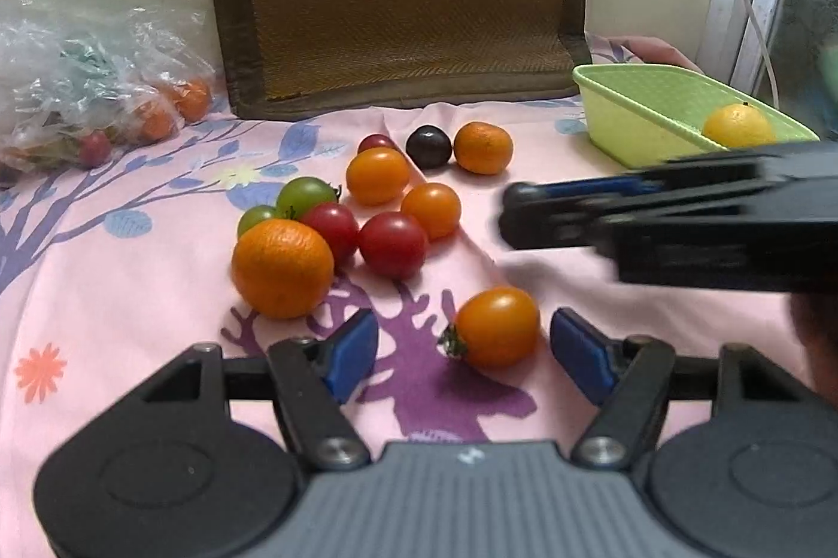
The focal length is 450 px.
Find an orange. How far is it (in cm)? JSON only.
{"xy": [281, 265], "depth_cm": 14.9}
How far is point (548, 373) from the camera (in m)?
0.156
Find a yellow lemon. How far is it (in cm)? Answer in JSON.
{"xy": [737, 125], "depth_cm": 26.7}
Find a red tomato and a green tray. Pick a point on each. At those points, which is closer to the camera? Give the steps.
Red tomato: pixel (394, 244), depth: about 18.2 cm
Green tray: pixel (647, 114), depth: about 25.2 cm
Comparison: 18.2 < 25.2
Closer: red tomato
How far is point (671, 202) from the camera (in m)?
0.122
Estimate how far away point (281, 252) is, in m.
0.149
